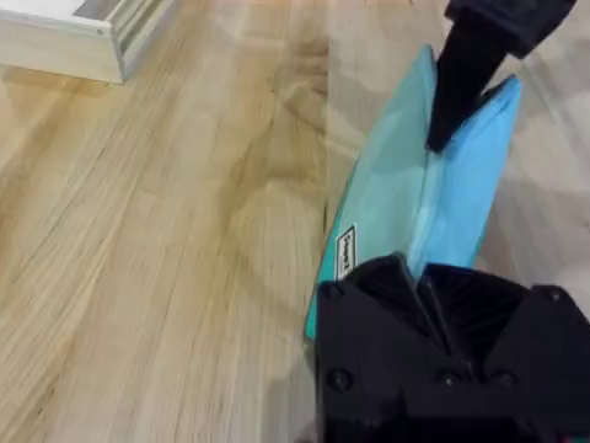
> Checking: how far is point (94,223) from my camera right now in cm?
30.4 centimeters
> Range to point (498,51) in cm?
21.0 centimeters
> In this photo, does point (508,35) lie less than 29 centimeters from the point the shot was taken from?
yes
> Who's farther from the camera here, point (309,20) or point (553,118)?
point (309,20)
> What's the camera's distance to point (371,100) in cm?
42.3 centimeters
